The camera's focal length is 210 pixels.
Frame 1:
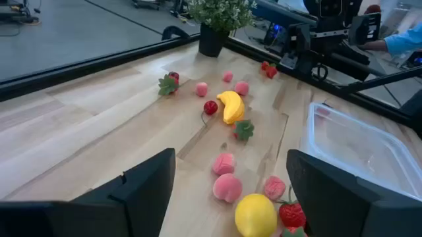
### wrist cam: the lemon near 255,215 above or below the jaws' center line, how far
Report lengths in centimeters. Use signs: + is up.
-9.2

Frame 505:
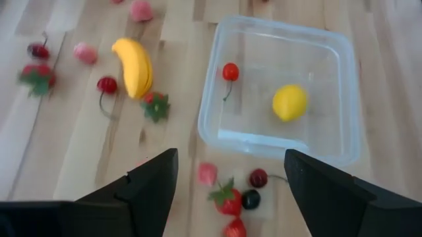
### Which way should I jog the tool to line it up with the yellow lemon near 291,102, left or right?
right

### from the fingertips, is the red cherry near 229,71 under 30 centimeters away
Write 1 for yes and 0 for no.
1

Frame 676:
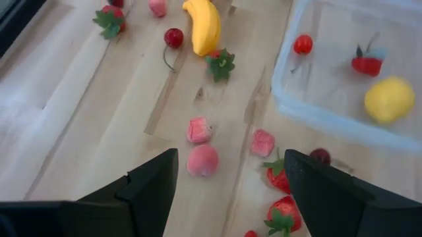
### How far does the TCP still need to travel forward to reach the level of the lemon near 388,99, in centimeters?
12.2

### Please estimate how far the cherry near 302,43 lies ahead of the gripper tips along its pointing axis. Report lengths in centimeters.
18.8

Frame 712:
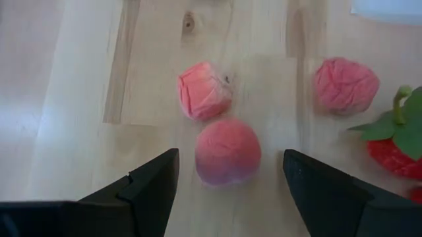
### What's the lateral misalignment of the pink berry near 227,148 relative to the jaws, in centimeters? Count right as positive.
-0.3

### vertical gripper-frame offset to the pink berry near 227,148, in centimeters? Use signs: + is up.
+1.2

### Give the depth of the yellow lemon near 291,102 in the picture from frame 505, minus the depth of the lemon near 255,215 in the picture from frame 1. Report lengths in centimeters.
7.3

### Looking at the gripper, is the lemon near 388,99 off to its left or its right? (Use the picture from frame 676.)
right

